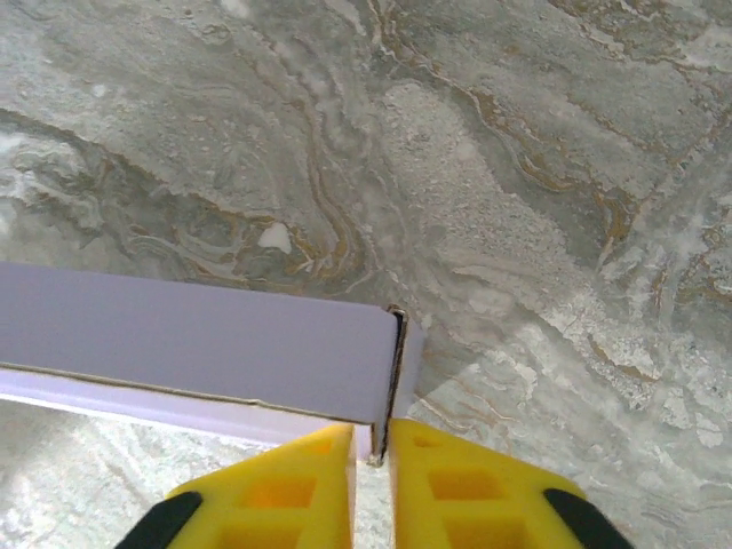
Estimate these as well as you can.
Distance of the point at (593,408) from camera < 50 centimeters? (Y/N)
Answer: Y.
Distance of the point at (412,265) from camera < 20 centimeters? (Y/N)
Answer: N.
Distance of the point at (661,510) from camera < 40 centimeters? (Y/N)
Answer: Y.
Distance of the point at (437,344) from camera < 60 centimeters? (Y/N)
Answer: Y.
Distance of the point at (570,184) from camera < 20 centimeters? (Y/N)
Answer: N.
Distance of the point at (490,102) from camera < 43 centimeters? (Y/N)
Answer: Y.
